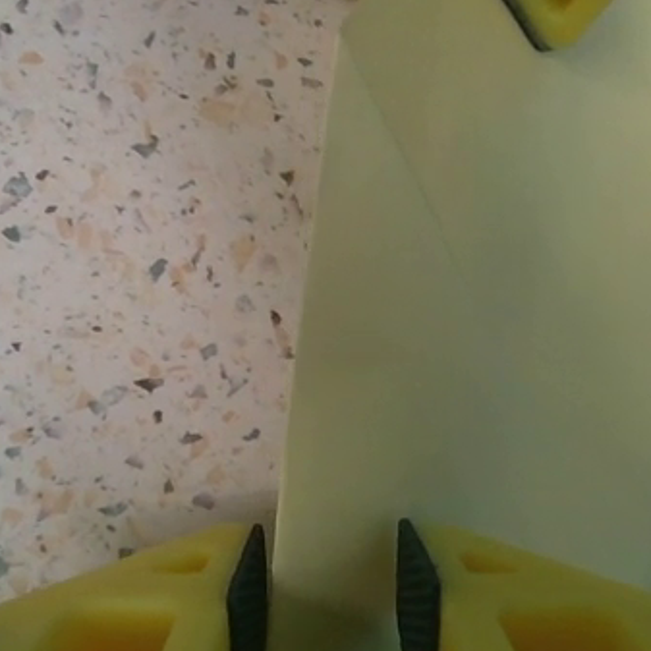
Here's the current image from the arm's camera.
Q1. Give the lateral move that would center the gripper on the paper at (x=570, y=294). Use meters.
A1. Probably 0.035 m right.

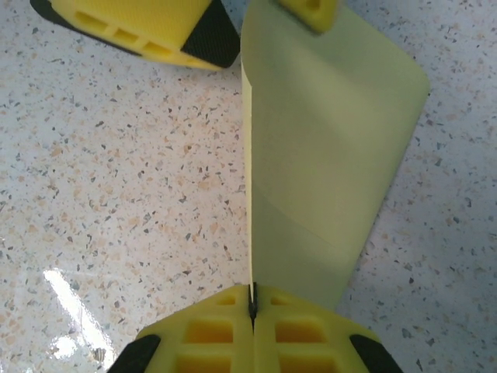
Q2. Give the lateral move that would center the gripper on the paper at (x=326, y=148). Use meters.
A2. Probably 0.034 m right.

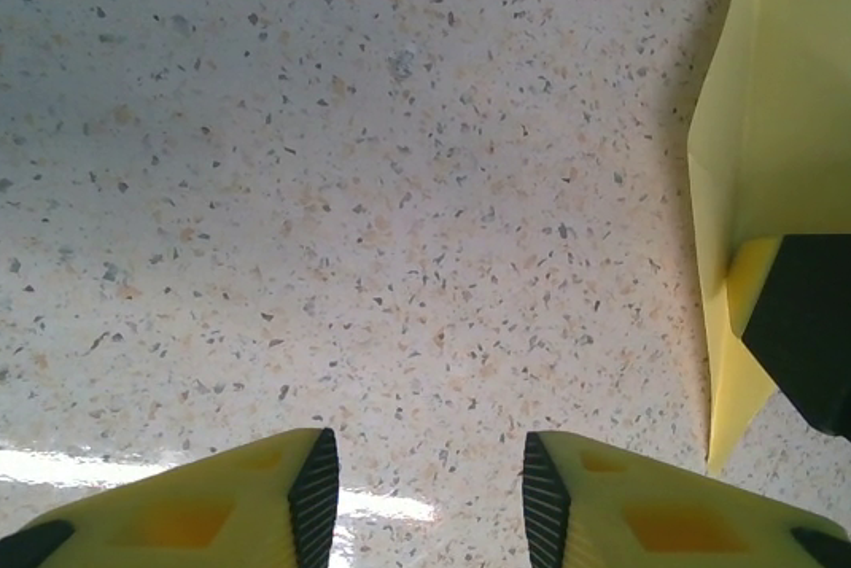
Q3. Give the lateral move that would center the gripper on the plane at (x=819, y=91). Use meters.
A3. Probably 0.146 m right.

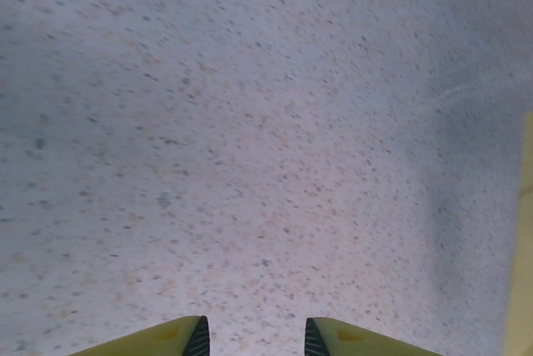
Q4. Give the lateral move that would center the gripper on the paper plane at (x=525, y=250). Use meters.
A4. Probably 0.177 m right.

